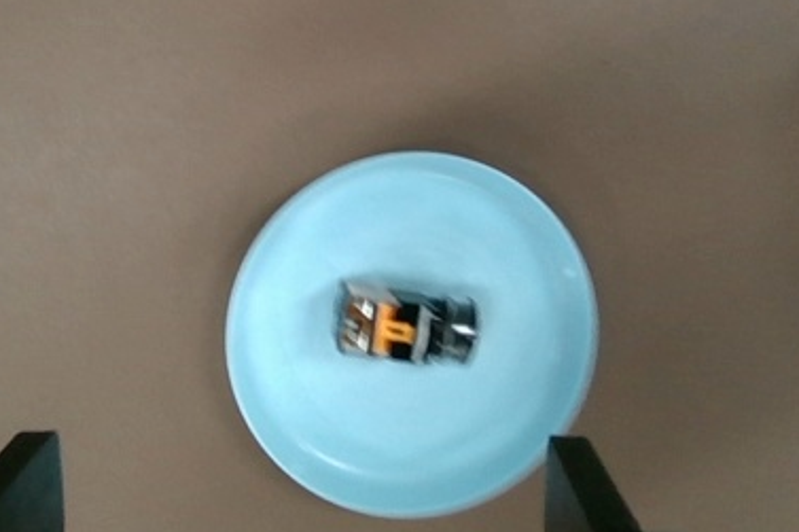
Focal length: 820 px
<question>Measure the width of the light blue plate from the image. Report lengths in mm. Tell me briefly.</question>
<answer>Roughly 188 mm.</answer>
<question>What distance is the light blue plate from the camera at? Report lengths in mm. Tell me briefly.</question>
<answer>Close to 427 mm.</answer>
